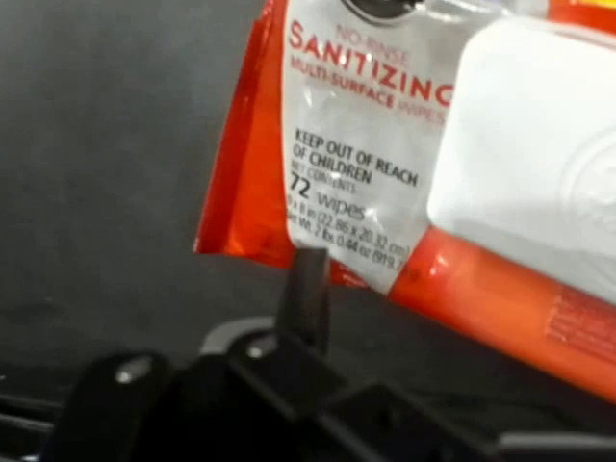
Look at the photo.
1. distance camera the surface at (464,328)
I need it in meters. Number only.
0.192
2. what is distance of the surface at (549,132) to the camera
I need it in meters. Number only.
0.154
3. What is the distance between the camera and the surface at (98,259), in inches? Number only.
12.8
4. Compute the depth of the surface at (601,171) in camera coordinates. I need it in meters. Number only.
0.151
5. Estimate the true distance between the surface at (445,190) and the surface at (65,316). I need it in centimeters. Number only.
22.7
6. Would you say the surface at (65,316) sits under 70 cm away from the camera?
yes
